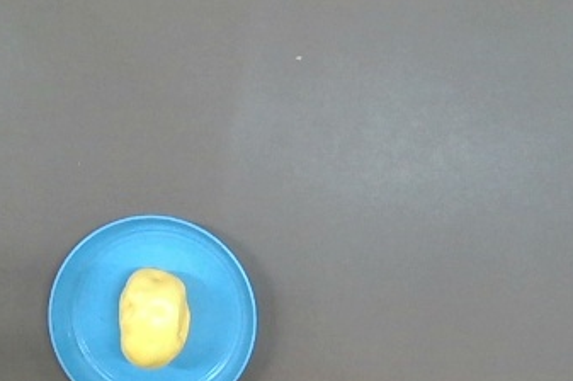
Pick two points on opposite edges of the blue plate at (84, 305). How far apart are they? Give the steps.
Physical size ≈ 19.7 cm
Opposite edges: (50, 318), (255, 318)
Size in the image = 255 − 50 = 205 px
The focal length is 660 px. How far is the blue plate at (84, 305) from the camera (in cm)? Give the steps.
Depth = focal length × physical size / size in the image = 660 × 19.7 / 205 = 63.4 cm
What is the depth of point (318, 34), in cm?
61.6
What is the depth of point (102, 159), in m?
0.630
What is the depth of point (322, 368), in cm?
65.2
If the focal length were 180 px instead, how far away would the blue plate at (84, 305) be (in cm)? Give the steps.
Depth = focal length × physical size / size in the image = 180 × 19.7 / 205 = 17.3 cm
